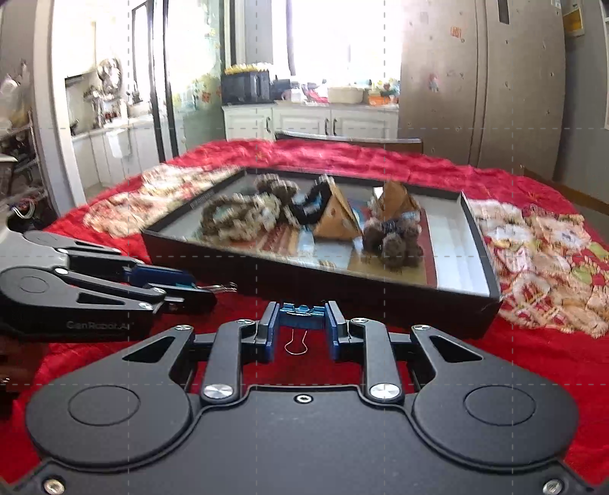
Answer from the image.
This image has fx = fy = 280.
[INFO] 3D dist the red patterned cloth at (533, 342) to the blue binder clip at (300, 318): 19.1 cm.
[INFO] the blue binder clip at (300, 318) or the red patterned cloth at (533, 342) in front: The blue binder clip.
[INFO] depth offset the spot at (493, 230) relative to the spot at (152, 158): -201.4 cm.
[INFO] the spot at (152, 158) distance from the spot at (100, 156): 119.8 cm.
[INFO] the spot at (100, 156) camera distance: 275.2 cm.
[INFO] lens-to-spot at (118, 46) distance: 258.7 cm.
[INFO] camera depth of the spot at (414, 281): 23.3 cm.
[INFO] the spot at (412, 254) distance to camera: 24.2 cm.
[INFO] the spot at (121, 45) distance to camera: 259.0 cm.
